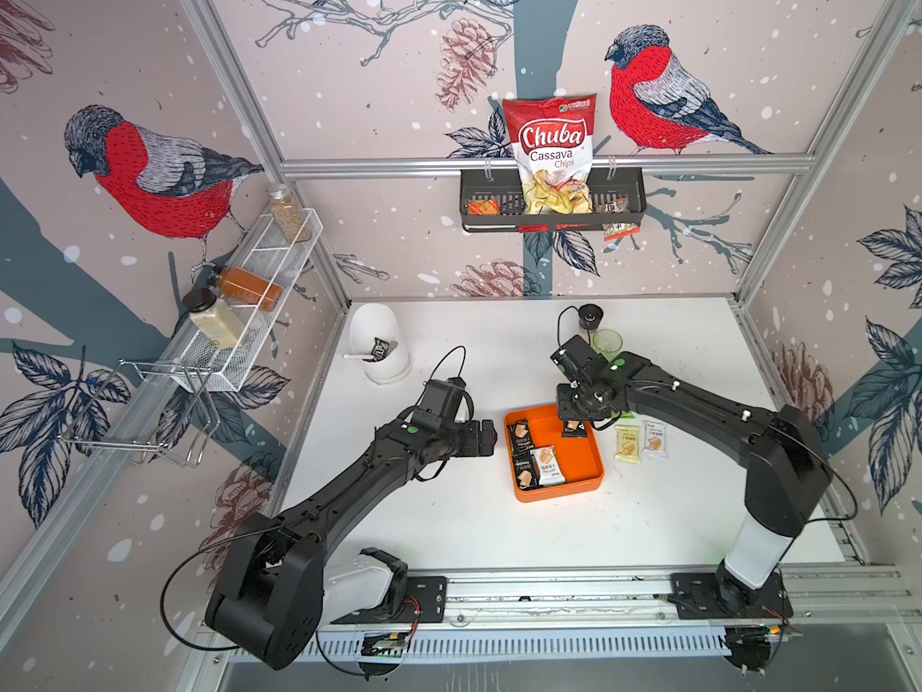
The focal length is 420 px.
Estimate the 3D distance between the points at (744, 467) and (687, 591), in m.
0.395
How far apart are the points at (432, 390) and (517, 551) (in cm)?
37.2
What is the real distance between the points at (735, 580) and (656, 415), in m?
0.306
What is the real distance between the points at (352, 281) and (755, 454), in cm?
111.2
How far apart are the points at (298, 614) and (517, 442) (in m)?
0.547
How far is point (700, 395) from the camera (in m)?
0.548
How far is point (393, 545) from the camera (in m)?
0.801
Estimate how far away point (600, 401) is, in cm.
63.0
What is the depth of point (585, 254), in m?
1.185
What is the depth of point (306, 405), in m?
1.065
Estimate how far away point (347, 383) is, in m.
1.044
